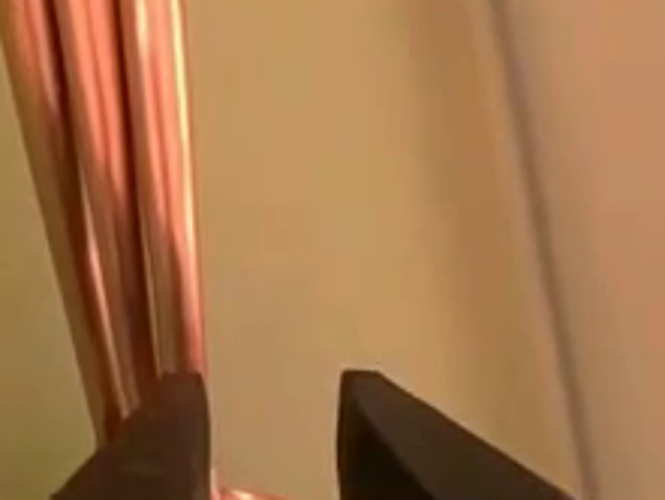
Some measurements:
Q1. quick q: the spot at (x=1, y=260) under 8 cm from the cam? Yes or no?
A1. no

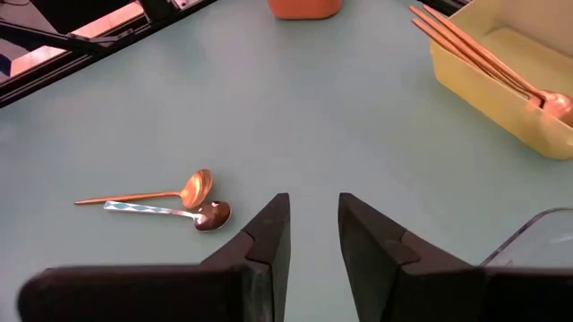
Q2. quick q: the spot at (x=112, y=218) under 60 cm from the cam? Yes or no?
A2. yes

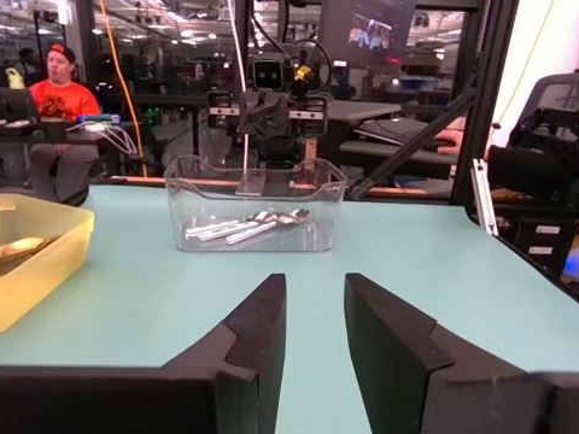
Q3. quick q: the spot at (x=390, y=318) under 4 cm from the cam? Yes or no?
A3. no

